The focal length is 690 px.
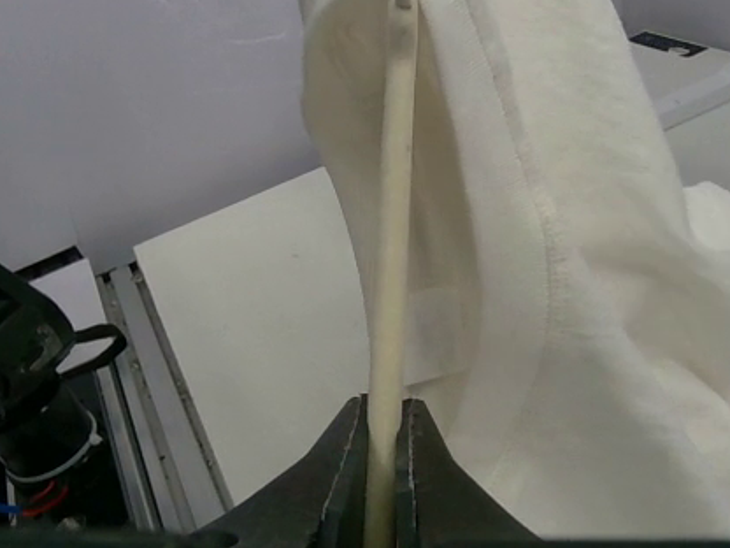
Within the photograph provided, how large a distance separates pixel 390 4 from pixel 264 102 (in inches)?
25.67

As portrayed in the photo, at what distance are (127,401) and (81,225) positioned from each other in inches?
10.78

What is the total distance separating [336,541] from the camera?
3.19 inches

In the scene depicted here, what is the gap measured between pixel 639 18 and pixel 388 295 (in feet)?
3.053

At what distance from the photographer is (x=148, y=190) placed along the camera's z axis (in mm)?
777

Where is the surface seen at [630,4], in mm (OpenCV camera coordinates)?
(353, -356, 919)

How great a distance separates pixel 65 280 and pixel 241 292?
0.726ft

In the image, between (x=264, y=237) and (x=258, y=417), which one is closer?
(x=258, y=417)

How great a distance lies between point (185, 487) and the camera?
1.533 feet

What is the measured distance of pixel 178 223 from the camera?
31.75 inches

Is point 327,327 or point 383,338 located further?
point 327,327

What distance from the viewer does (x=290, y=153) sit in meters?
0.822

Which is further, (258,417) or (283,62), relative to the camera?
(283,62)

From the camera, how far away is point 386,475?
0.111 metres

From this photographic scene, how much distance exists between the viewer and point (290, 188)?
78.0 centimetres

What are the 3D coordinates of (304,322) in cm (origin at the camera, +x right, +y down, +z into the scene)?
(-4.9, 4.1, 57.1)

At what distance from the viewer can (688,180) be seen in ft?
1.980

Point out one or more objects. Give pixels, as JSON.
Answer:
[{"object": "hanger", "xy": [390, 225]}]
